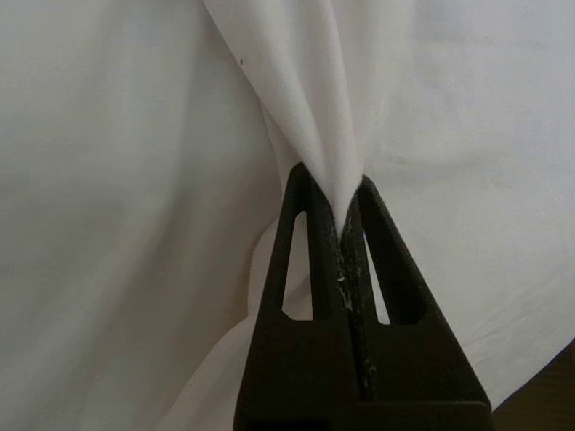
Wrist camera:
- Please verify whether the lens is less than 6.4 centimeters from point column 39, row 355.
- No.
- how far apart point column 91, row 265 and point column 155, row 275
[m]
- 0.019 meters.
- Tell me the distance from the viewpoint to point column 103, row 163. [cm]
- 14.0 centimeters.
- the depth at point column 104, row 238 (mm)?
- 146 millimeters.
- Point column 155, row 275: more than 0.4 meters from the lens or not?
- No.
